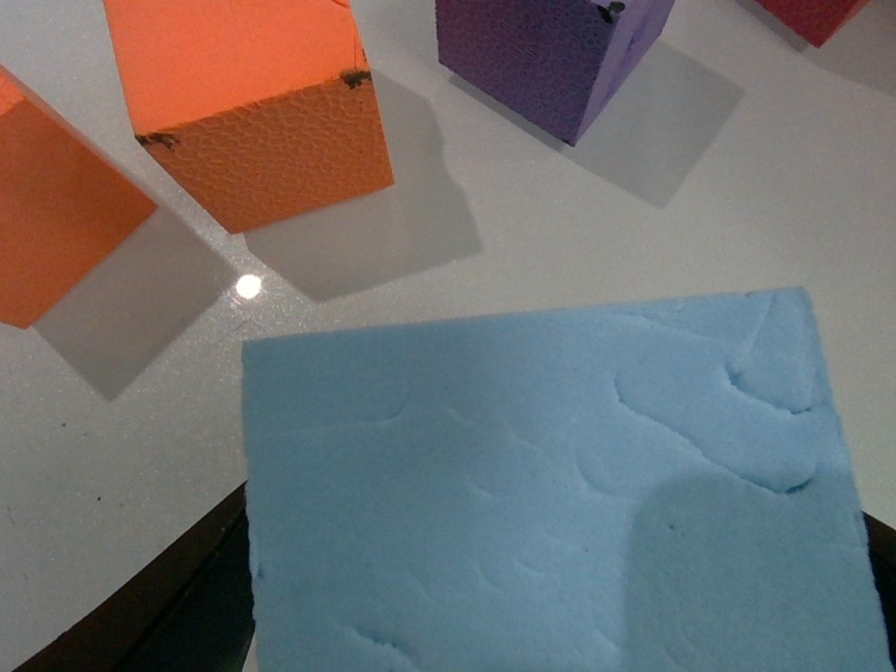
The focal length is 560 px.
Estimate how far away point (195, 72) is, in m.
0.13
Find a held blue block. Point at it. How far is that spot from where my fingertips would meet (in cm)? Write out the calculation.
Where the fingertips would meet: pixel (496, 462), depth ≈ 10.2 cm
Held blue block: pixel (548, 475), depth ≈ 6.4 cm
Ahead = object depth − fingertip depth = 6.4 − 10.2 = -3.8 cm
Right of the fingertips ≈ 0.3 cm
Down from the fingertips ≈ -0.6 cm
Straight-line distance = √(ahead² + right² + down²) = √((-3.8)² + 0.3² + (-0.6)²) = 3.9 cm
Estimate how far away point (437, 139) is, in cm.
20.0
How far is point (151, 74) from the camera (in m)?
0.13
